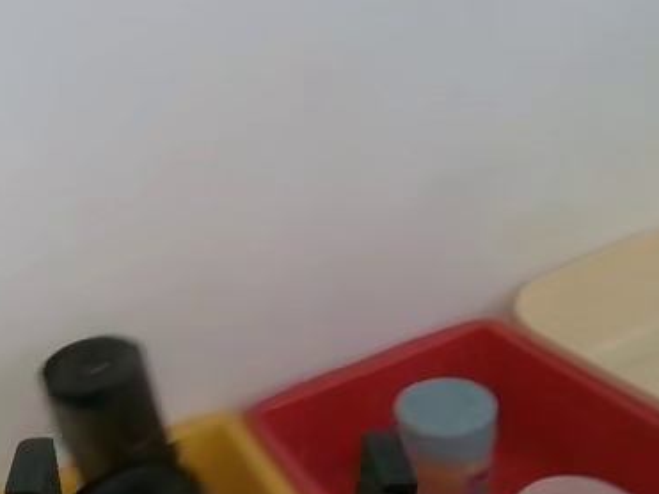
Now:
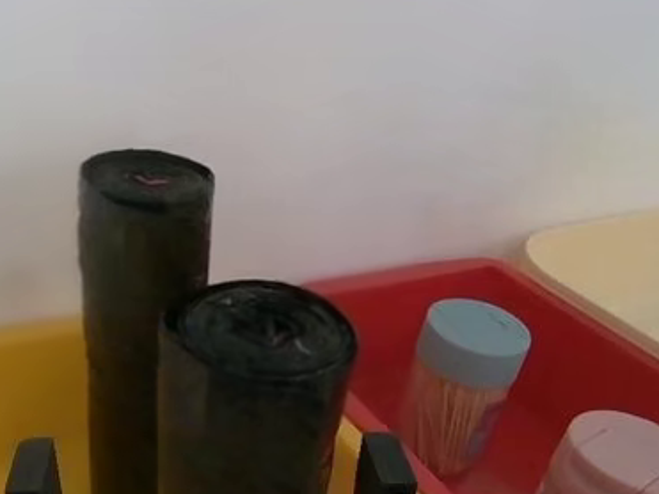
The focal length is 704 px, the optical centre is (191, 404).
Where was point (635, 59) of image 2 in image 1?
[576, 112]
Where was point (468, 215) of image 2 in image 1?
[447, 289]
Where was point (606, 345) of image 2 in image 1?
[590, 394]
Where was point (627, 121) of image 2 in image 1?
[592, 163]
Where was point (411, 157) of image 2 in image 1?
[369, 258]
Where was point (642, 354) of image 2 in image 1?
[622, 399]
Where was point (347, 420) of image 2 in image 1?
out of view
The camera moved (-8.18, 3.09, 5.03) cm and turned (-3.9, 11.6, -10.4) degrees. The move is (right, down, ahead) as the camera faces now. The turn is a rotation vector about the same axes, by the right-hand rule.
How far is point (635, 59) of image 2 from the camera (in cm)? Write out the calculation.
Same point in image 1: (576, 112)
Lens distortion: too large to triangulate
Estimated depth ≈ 40.8 cm
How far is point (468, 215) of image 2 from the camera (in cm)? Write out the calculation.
Same point in image 1: (447, 289)
Lens distortion: small
Corrected for the turn = (447, 289) rotated by (3.9, -11.6, 10.4) degrees = (317, 281)
Parallax in x = 317 − 468 = -151 px
Pixels from centre = 317 − 191 = 126 px
Depth = (focal length × move right − pixels from centre × move ahead) / parallax = (704 × (-8.18) − 126 × 5.03) / (-151) = (-5758.72 − 633.78) / (-151) = -6392.5 / (-151) = 42.3 cm
